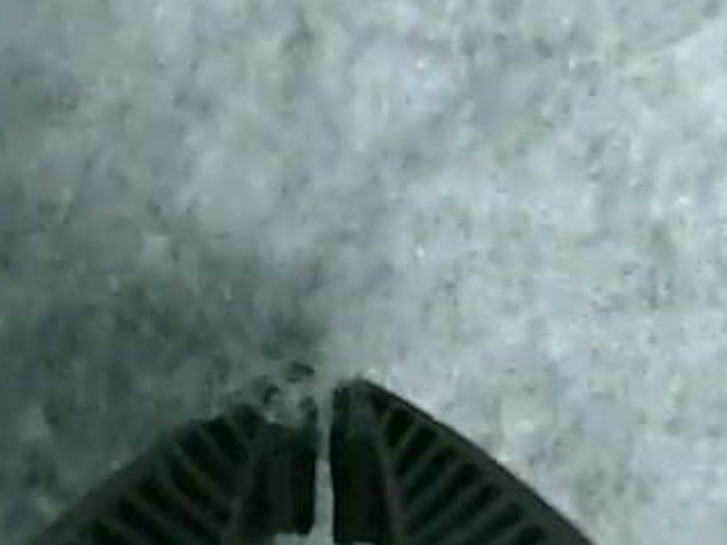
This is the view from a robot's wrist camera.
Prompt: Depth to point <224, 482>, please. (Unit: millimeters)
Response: 110mm

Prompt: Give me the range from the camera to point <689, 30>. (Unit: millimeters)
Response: 137mm

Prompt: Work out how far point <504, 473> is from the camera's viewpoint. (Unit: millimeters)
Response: 107mm

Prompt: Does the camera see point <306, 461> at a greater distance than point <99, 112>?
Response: no

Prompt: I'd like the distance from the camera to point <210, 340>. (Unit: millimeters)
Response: 137mm

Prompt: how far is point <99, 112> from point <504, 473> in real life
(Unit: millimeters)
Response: 74mm

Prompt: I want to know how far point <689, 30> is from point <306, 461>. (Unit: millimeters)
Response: 76mm

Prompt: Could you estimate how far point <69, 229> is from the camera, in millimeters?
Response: 139mm

